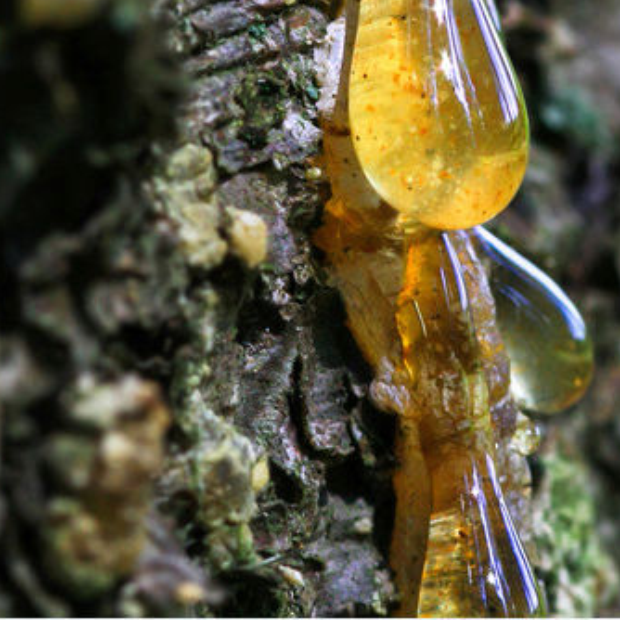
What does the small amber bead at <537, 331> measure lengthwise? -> 0.4 in.
